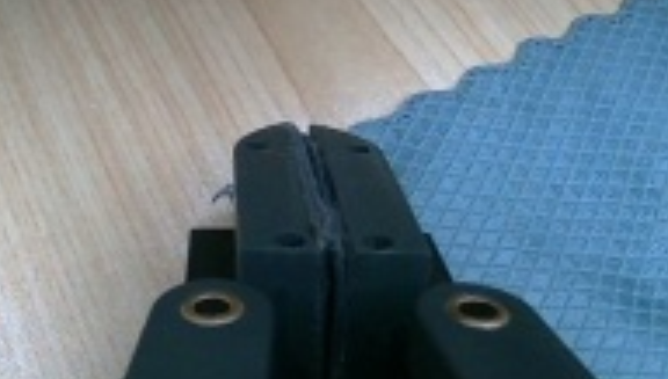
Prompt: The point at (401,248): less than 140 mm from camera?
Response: yes

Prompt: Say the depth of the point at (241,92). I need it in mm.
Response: Approximately 125 mm.

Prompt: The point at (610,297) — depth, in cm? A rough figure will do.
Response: Its depth is about 12 cm.

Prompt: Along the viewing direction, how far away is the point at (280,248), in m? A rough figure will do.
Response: 0.08 m.

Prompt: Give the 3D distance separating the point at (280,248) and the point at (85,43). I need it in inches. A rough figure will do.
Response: They're about 3 in apart.

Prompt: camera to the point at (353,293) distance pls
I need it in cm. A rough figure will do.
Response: The depth is 8 cm.

